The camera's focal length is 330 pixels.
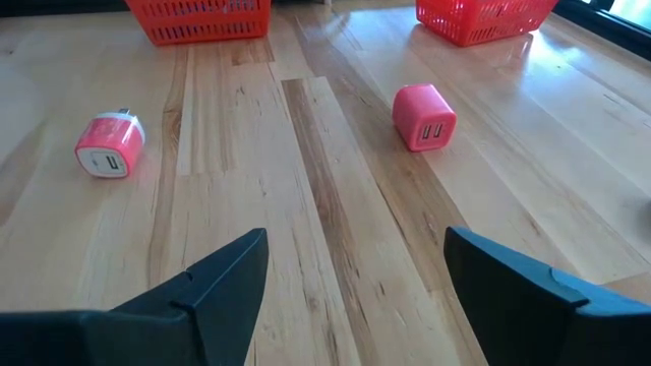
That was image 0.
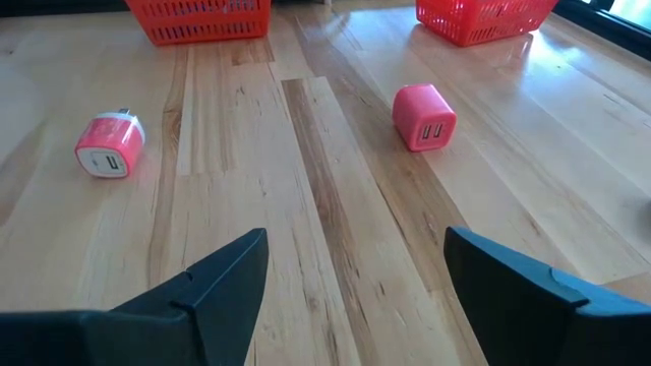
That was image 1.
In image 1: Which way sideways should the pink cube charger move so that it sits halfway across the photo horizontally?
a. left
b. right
a
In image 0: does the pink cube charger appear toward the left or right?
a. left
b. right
b
